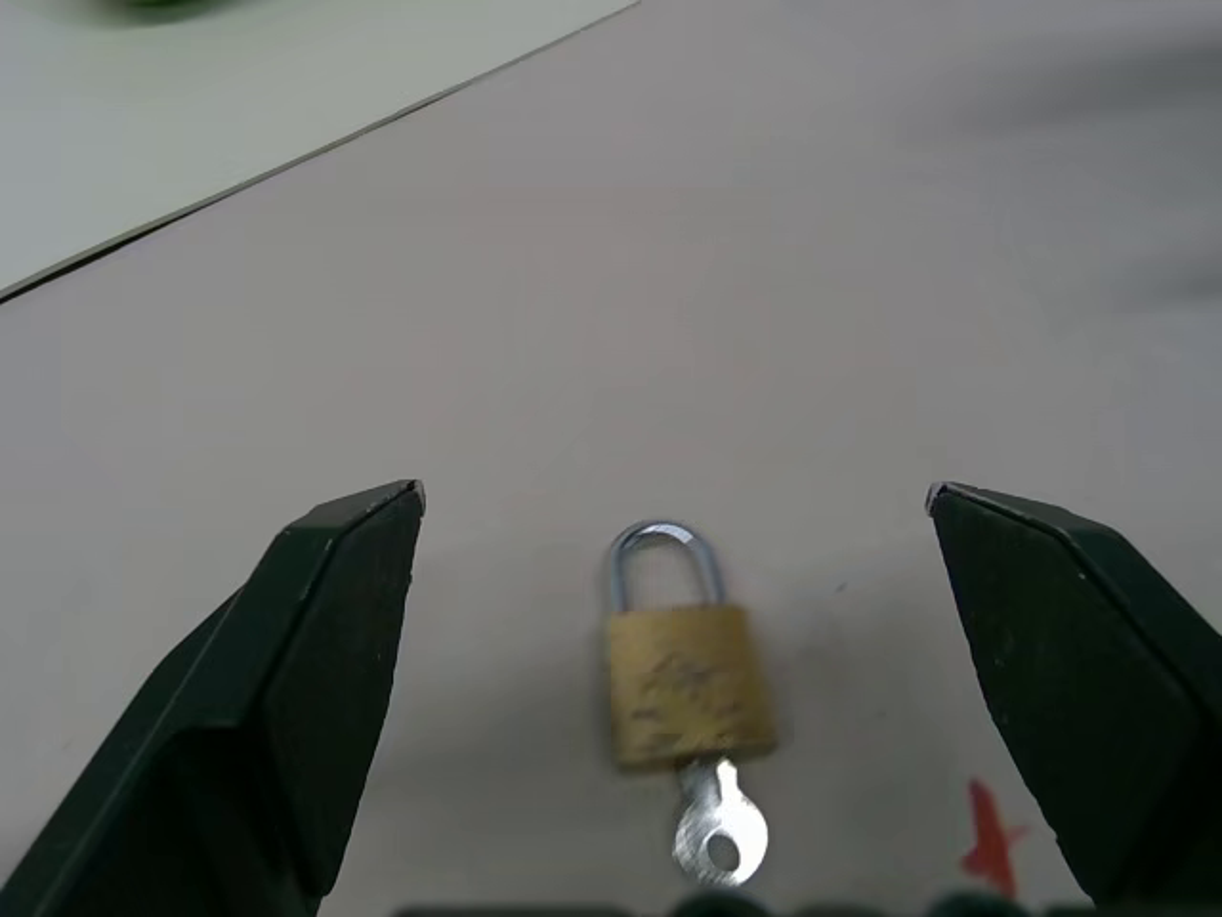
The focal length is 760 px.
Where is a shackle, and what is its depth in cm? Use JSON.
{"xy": [655, 530], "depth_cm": 13.3}
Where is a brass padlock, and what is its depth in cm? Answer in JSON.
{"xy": [684, 679], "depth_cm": 11.4}
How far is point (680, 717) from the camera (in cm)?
11.2
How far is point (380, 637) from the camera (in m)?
0.083
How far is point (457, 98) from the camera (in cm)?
22.1
